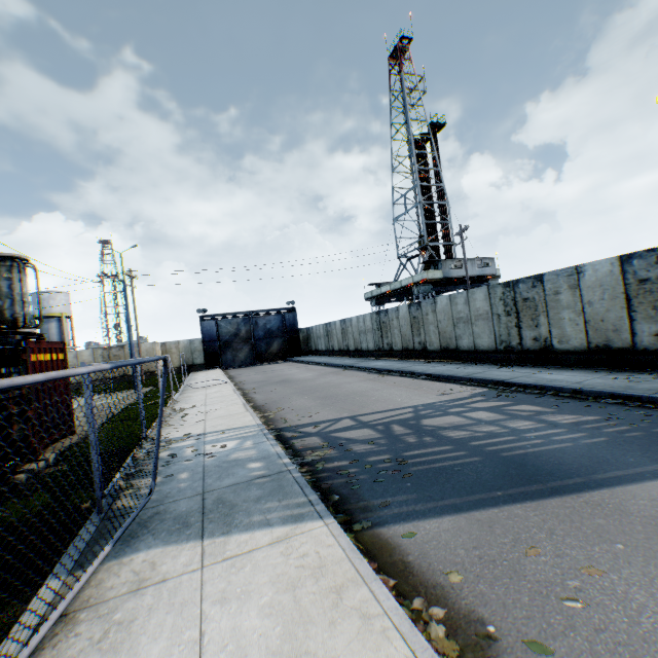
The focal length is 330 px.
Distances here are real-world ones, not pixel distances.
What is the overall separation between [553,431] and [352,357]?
21754 mm

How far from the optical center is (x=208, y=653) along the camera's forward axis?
2.37m

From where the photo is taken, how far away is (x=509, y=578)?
2945mm

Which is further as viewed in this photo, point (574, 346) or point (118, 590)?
point (574, 346)

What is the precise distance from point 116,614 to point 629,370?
12.8 m

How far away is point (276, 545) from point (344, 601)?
111cm

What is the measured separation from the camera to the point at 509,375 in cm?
1127

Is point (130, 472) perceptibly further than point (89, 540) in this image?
Yes

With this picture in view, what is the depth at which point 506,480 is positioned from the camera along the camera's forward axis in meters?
4.66

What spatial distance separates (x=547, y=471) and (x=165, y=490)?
587 centimetres

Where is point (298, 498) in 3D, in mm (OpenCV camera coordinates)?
(-415, 2315, 4504)

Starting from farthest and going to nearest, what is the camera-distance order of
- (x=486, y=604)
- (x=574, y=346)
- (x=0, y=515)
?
(x=574, y=346) > (x=0, y=515) > (x=486, y=604)

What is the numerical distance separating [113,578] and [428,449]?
16.2ft

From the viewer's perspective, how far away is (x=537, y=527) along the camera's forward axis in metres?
3.57

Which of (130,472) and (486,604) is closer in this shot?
(486,604)

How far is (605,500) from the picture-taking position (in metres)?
3.92

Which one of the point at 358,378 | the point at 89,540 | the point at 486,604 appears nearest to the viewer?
the point at 486,604

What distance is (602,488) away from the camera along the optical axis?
13.6 feet

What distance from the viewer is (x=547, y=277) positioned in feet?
39.0

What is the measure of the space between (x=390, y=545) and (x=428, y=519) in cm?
65

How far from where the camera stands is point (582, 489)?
419 centimetres

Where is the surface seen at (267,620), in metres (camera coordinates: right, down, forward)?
(-0.48, 2.29, 2.58)

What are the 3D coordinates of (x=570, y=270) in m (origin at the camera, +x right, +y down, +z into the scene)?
(8.18, -1.97, 11.16)
